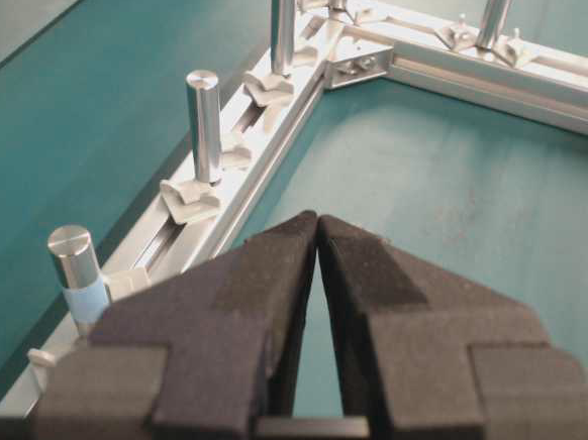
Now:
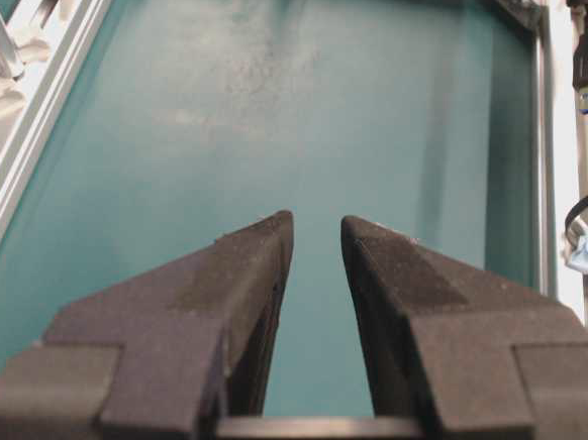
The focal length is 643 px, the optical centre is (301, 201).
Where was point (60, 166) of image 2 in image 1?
hidden
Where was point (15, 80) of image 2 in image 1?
[212, 186]
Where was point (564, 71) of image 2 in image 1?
out of view
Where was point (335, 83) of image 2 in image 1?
[546, 242]
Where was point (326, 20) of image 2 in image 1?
[532, 174]
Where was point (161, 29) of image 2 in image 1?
[354, 158]
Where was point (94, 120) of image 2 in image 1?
hidden
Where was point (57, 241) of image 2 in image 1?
hidden
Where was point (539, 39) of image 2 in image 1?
out of view
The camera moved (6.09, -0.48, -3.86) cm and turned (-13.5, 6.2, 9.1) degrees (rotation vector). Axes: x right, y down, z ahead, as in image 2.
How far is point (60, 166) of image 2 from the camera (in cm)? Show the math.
Match in image 1: hidden, so can't triangulate
Depth ≈ 31.6 cm
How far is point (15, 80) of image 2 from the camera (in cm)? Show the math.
Match in image 1: (212, 186)
Lens distortion: small
Corrected for the turn = (212, 186) rotated by (13.5, -6.2, -9.1) degrees = (122, 50)
Disparity in x = 122 − 15 = 107 px
Pixels from centre = 122 − 301 = -179 px
Depth = (focal length × move right − pixels from centre × move ahead) ÷ disparity = (643 × 6.09 − (-179) × (-3.86)) ÷ 107 = (3915.87 − 690.94) ÷ 107 = 3224.93 ÷ 107 = 30.1 cm
